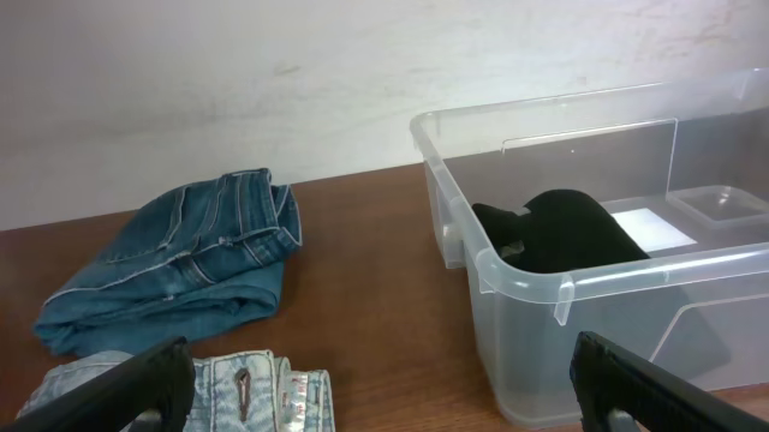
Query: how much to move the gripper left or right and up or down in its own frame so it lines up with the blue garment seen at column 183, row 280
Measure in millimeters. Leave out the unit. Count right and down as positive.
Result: [-178, 128]
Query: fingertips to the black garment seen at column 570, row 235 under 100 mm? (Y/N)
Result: N
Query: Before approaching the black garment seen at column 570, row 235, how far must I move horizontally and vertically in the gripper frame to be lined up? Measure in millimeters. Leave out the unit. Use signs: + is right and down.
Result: [149, 80]
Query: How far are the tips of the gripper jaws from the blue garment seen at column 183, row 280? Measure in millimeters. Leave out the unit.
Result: 304
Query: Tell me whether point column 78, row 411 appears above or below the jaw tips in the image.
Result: below
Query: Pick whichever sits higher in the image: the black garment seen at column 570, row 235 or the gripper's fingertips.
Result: the black garment seen at column 570, row 235
